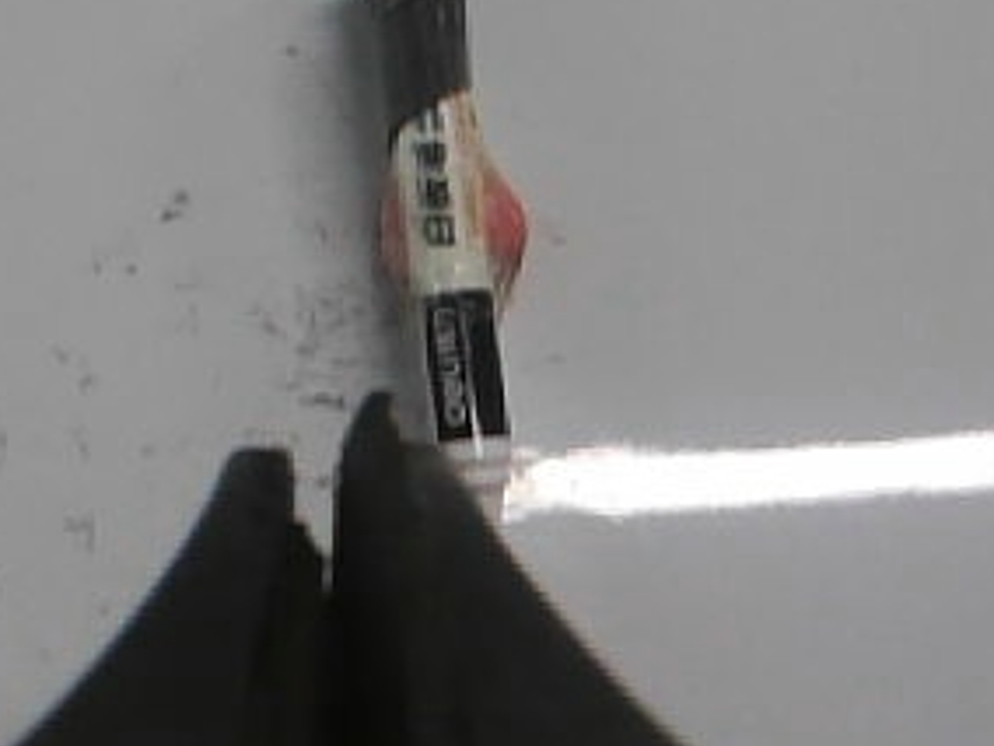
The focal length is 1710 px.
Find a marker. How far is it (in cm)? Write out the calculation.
Pixel: (456, 229)
Endpoints: (383, 216), (519, 204)
Apparent size = sqrt((519 - 383)^2 + (216 - 204)^2) = 137 px
Physical size ≈ 2.8 cm
Depth = focal length * physical size / apparent size = 1710 * 2.8 / 137 = 34.9 cm
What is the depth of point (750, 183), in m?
0.36
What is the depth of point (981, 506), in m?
0.34
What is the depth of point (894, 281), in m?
0.35
